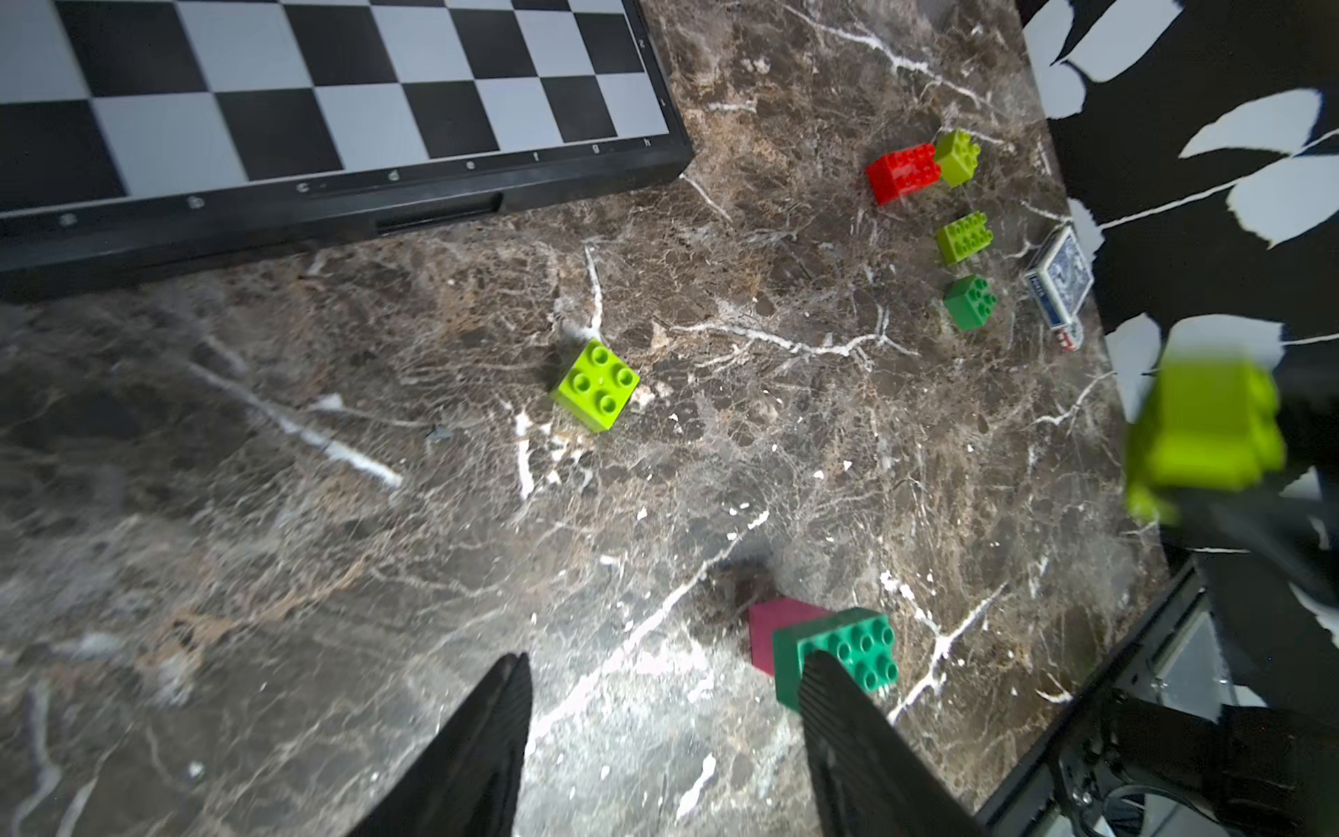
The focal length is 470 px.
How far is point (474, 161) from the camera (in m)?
0.21
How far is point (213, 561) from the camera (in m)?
0.17
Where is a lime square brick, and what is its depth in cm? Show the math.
Position in the image: (597, 385)
Endpoints: (576, 416), (619, 358)
Apparent size = sqrt((619 - 576)^2 + (416 - 358)^2) = 72 px
Real size: about 3.5 cm
Depth = focal length * real size / apparent size = 470 * 3.5 / 72 = 22.8 cm
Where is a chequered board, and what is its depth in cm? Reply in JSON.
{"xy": [155, 97], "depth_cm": 15.9}
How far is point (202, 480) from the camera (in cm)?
17.3
